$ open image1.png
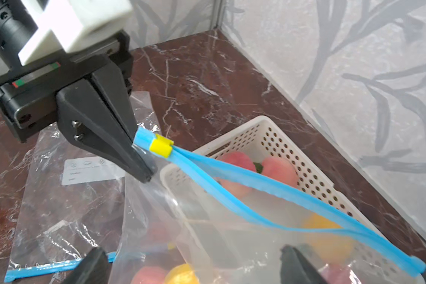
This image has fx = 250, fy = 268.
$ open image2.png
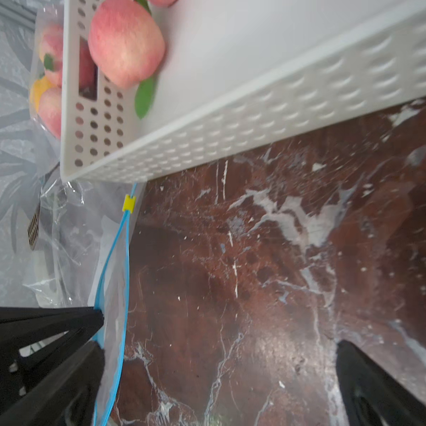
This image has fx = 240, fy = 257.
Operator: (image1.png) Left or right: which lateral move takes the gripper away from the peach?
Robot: left
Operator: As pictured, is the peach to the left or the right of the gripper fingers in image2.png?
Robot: left
